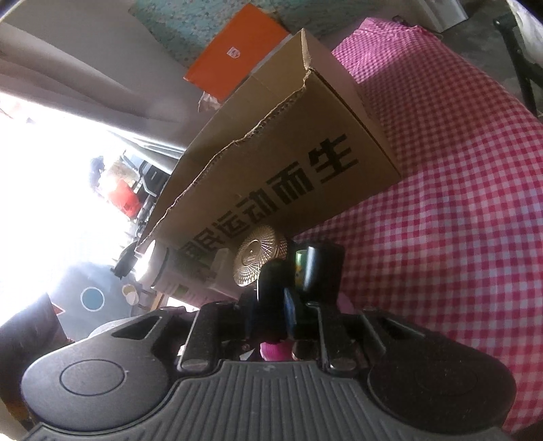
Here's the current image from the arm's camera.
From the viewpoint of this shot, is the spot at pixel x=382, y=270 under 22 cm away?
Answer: yes
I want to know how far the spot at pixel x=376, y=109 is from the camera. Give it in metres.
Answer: Approximately 0.240 m.
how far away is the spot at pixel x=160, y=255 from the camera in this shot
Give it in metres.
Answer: About 0.241 m from the camera.
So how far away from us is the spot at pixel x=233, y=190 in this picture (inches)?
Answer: Roughly 7.8 in.
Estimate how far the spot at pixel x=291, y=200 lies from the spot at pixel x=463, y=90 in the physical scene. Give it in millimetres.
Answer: Somewhere around 190 mm.
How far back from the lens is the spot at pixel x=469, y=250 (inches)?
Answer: 4.3 in or so.
